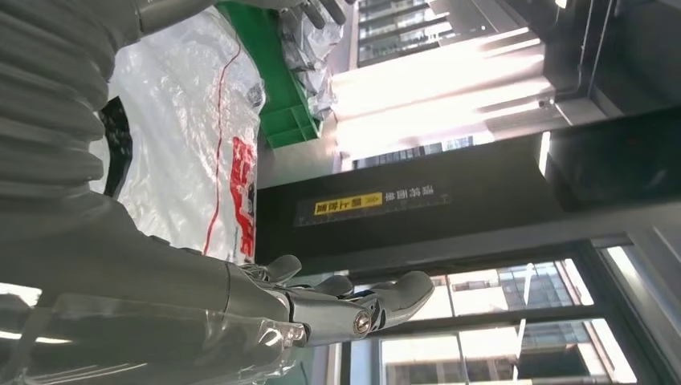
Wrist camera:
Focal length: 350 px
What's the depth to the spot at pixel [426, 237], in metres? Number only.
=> 0.348
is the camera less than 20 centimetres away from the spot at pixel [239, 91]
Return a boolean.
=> False
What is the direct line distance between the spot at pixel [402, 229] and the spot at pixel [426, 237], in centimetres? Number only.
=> 2.7
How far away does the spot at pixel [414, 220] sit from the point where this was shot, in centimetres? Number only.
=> 36.7
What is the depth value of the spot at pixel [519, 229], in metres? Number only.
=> 0.324
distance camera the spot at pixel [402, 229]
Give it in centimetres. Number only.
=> 36.4
